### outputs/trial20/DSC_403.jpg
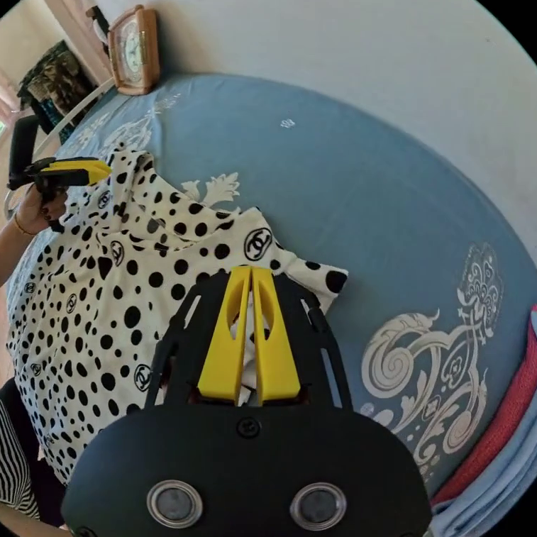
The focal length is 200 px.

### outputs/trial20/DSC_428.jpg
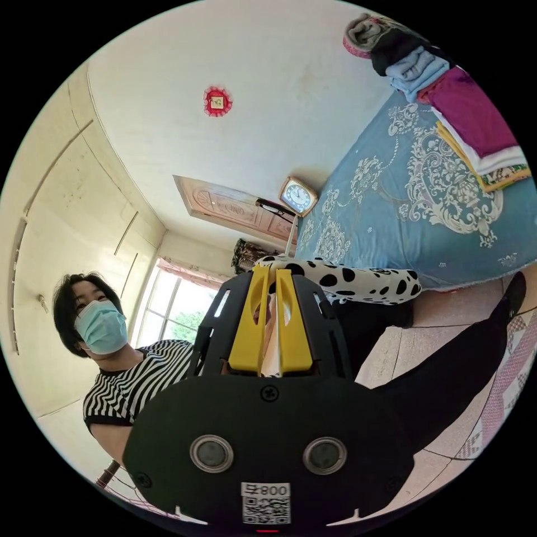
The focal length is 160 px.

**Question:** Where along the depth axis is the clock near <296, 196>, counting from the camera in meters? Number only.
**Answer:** 1.616

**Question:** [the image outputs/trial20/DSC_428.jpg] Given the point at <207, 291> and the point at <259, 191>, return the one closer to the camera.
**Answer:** point at <259, 191>

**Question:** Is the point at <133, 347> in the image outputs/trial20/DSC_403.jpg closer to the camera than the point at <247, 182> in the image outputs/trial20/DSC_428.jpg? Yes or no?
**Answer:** Yes.

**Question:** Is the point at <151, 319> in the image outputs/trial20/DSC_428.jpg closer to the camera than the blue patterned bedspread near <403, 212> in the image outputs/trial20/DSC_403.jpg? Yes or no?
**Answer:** No.

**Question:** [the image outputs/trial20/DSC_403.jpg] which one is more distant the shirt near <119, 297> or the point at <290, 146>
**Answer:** point at <290, 146>

